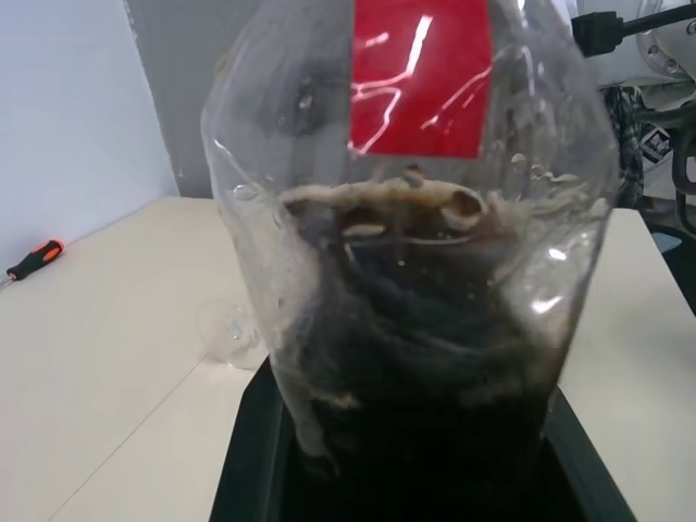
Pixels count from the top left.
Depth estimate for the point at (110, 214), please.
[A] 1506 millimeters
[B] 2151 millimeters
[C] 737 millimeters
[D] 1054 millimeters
C
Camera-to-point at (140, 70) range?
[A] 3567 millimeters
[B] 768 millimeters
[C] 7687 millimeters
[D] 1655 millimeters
B
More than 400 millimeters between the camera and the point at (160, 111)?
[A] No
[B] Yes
B
